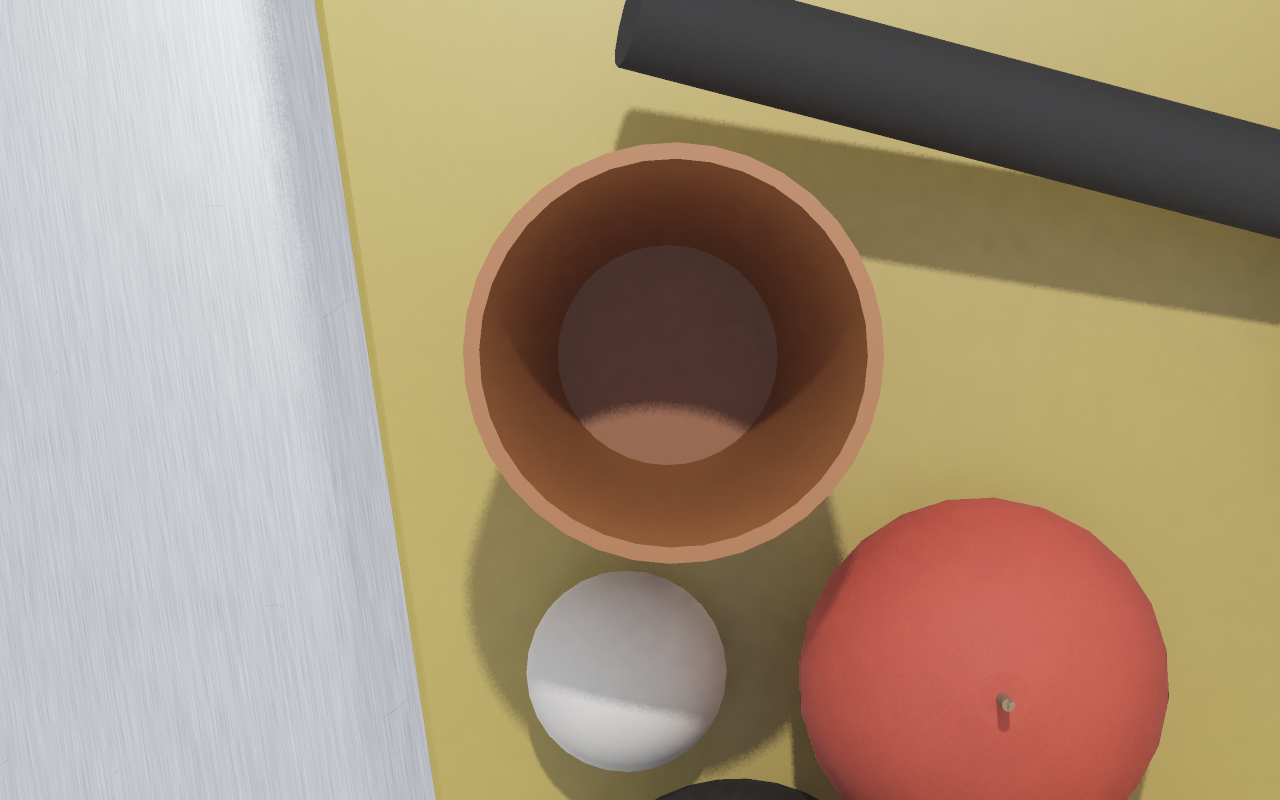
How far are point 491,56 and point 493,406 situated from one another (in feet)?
0.429

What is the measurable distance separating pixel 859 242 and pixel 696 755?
0.390 ft

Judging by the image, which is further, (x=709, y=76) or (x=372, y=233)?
(x=372, y=233)

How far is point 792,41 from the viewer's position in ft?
2.005

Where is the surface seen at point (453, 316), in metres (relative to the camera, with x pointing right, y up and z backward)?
(-0.041, 0.018, -0.681)

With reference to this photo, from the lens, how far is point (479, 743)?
68.3 cm

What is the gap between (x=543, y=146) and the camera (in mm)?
681

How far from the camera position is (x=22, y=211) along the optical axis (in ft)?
4.301

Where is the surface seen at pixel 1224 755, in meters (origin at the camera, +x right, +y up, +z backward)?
(0.129, -0.079, -0.683)

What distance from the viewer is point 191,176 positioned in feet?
4.300

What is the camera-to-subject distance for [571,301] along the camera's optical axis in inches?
26.65

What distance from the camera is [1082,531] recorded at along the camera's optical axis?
63.9 cm

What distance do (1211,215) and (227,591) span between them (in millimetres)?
747

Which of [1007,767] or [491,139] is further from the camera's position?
[491,139]

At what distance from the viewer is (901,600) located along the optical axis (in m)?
0.620

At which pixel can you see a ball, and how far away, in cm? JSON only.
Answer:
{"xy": [626, 671], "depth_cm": 64.0}

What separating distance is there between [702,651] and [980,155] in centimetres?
11.9
